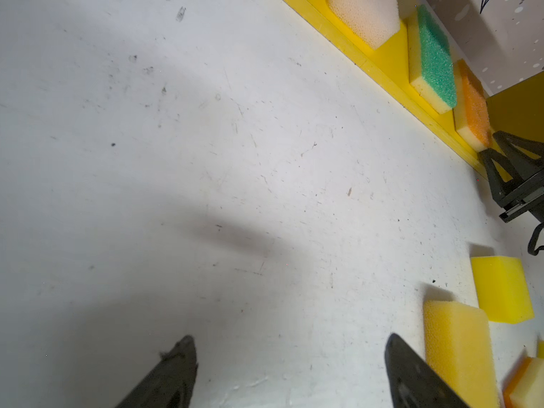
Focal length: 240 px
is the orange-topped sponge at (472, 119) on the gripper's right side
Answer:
Yes
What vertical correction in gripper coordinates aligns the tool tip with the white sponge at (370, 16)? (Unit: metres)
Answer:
Up: 0.135m
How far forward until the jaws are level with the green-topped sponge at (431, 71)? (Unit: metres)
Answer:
Roughly 0.247m
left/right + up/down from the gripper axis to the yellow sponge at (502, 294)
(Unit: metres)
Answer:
Right: 0.249m, then down: 0.119m
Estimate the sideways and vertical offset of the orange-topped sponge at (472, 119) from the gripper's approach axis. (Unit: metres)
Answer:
Right: 0.255m, then up: 0.042m
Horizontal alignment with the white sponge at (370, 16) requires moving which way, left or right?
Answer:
Right
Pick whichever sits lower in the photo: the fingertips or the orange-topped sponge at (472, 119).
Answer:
The fingertips
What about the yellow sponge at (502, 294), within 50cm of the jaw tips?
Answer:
Yes
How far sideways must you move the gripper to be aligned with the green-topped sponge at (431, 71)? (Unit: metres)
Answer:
Right: 0.167m
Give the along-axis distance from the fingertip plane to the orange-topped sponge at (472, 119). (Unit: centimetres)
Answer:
Roughly 27.9cm
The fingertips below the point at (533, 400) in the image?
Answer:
No
